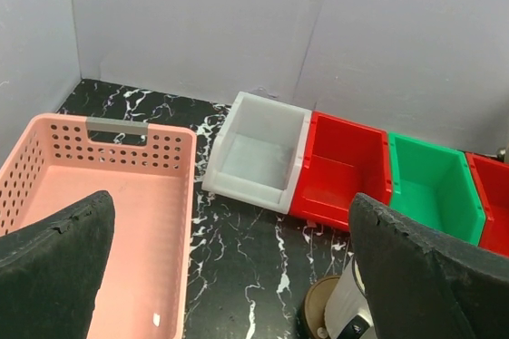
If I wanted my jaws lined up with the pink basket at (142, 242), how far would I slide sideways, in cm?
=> Close to 11.2 cm to the left.
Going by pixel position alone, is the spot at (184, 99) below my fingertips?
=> No.
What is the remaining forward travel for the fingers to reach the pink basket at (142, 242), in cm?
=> Around 14.1 cm forward.
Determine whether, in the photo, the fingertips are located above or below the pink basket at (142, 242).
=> In the photo, the fingertips are above the pink basket at (142, 242).
